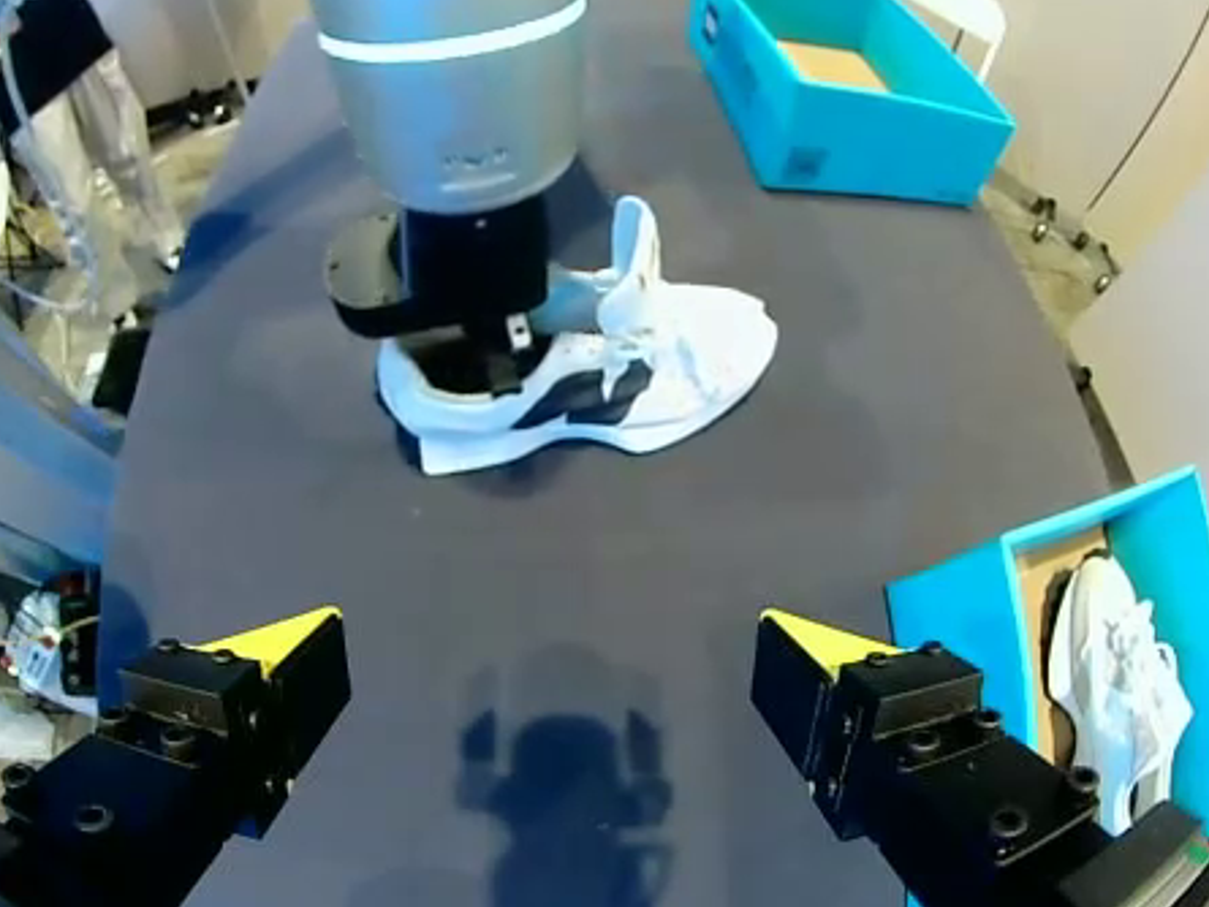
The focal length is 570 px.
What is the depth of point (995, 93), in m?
1.373
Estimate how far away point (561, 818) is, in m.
0.307
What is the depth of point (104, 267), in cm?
125.2
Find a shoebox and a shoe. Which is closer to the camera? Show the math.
Shoebox: pixel (846, 96), depth ≈ 42.1 cm
Shoe: pixel (664, 357), depth ≈ 37.7 cm
Compare the depths: 37.7 < 42.1
Closer to the camera: shoe
